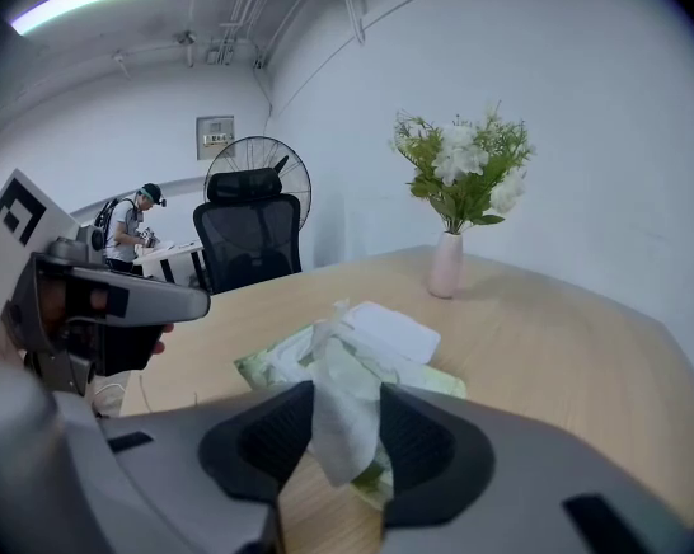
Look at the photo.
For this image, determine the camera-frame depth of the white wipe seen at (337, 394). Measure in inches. 3.8 in.
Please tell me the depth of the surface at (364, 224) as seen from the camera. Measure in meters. 1.190 m.
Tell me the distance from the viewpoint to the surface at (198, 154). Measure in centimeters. 174.0 cm.
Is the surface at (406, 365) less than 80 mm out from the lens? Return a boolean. False
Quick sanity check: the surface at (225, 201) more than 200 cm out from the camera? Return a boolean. False
